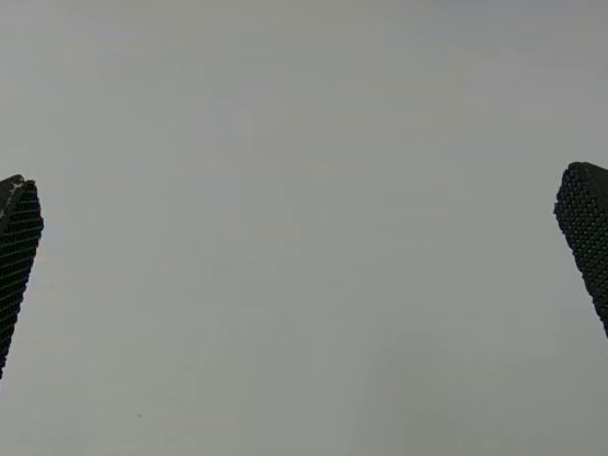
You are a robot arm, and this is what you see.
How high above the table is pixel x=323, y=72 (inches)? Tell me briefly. Relative to the table, the height of pixel x=323, y=72 is 0.0 inches.
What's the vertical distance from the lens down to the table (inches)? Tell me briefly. The camera is 8.2 inches above the table.
